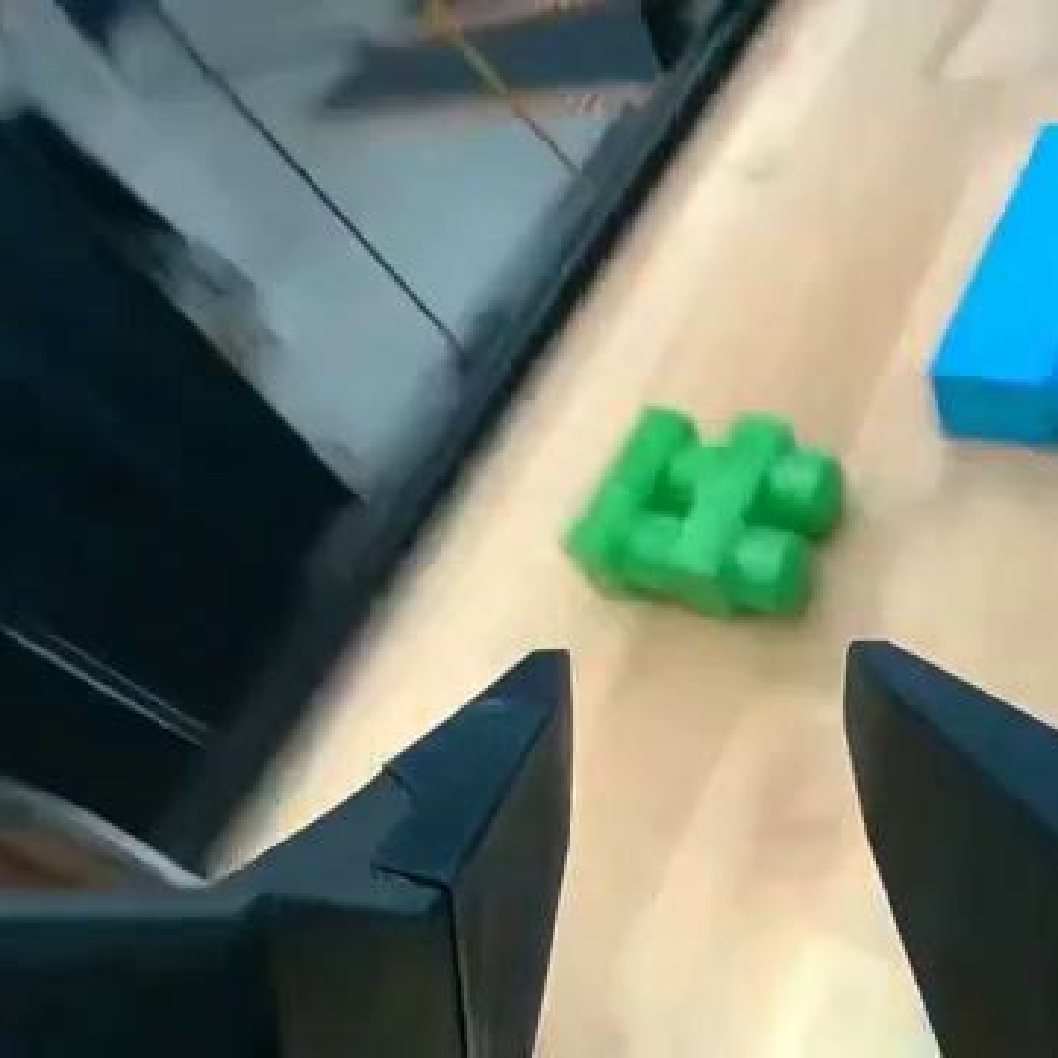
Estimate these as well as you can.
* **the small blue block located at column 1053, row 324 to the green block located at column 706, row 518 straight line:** 12 centimeters.
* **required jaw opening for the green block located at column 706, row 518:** 8 centimeters.
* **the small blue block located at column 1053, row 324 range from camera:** 30 centimeters.
